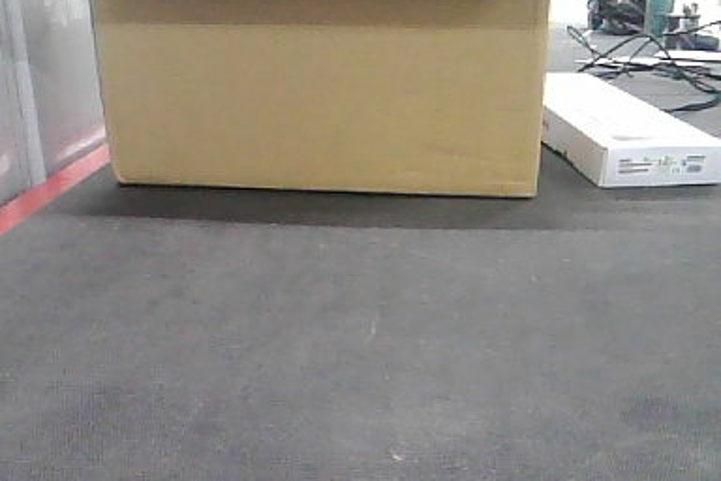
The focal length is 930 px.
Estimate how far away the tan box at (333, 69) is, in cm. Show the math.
Physical span ≈ 44.6 cm
Edges: (100, 69), (543, 69)
Span in the image = 543 - 100 = 443 px
Depth = focal length * physical span / span in the image = 930 * 44.6 / 443 = 93.6 cm
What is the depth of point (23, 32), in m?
1.051
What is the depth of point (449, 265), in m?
0.778
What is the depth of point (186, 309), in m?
0.677
